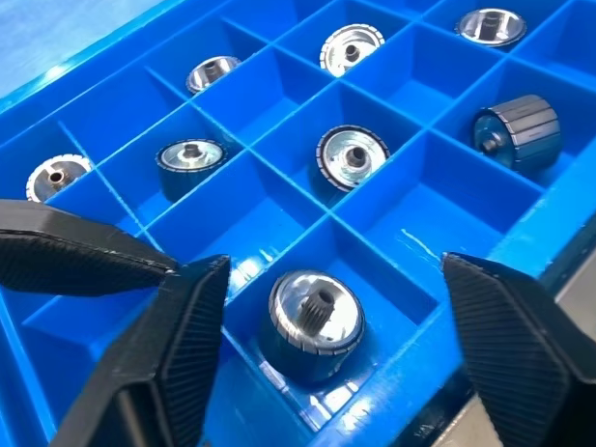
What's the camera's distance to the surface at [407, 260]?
7 inches
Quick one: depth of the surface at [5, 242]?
4 inches
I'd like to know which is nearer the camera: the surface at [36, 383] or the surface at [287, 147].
the surface at [36, 383]
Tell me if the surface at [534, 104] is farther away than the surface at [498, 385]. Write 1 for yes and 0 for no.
1
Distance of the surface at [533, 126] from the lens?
6 inches
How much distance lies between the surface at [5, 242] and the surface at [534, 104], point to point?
8 inches
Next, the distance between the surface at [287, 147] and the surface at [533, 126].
4 inches
